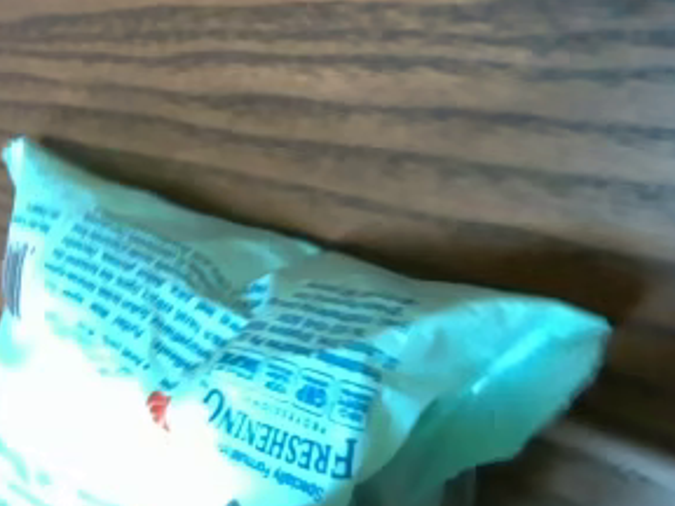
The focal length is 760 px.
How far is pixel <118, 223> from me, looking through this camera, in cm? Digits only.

13.0

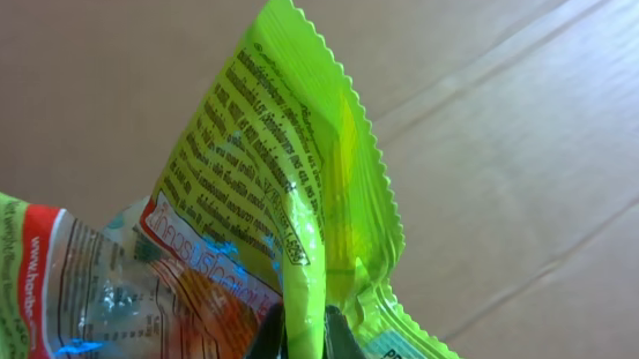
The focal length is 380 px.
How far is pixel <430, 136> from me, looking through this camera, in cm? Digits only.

26.0

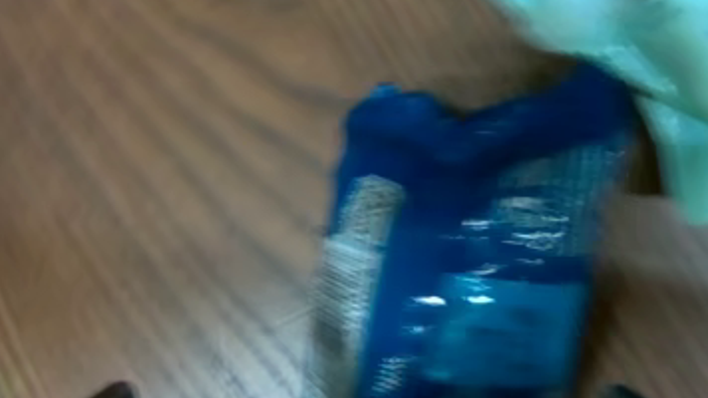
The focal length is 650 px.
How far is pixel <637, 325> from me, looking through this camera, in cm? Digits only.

12.5

